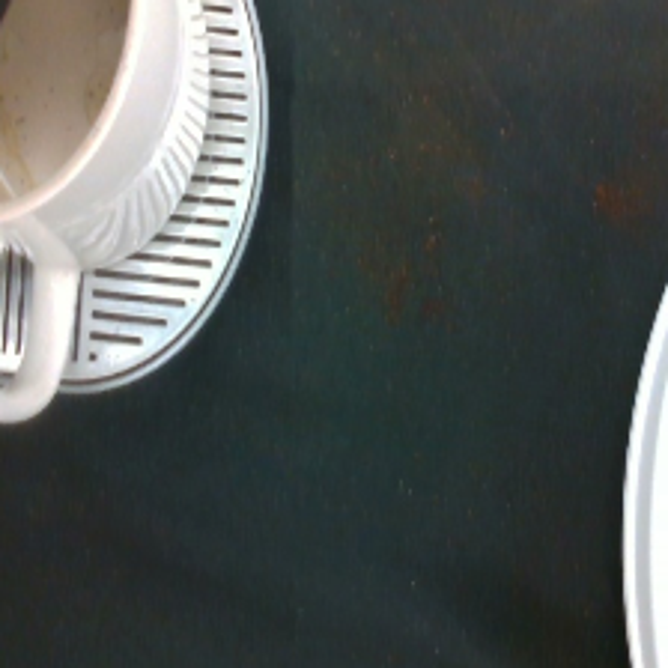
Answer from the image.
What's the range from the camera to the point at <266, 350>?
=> 0.315 metres
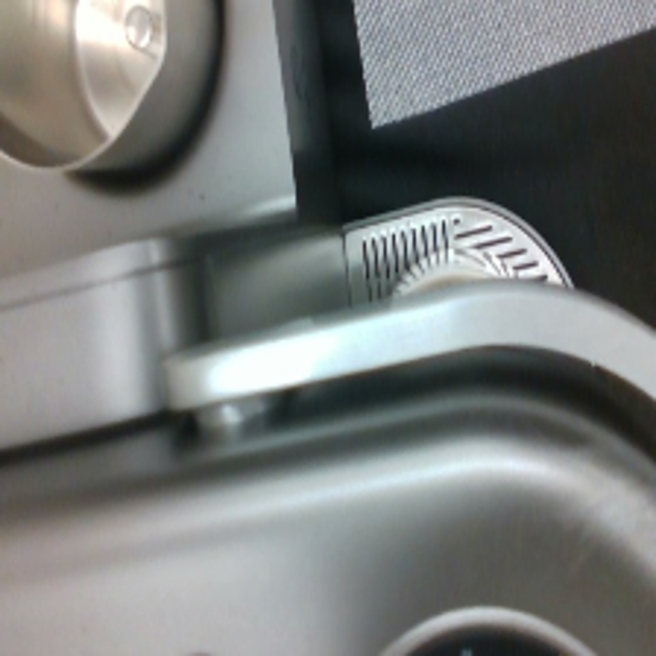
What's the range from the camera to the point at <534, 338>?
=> 0.135 metres
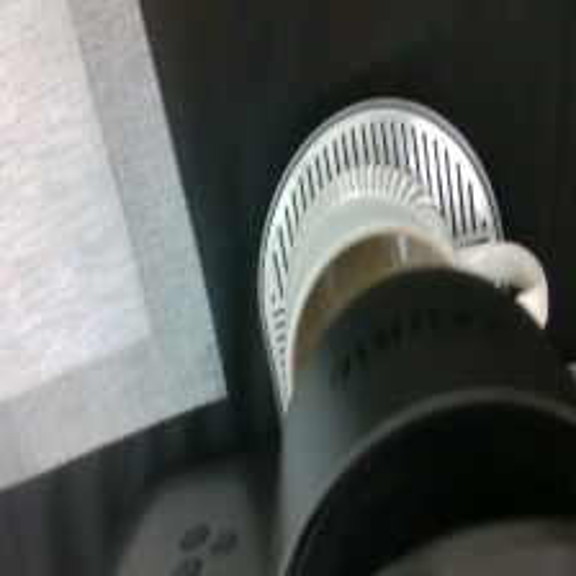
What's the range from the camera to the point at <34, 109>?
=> 0.399 metres
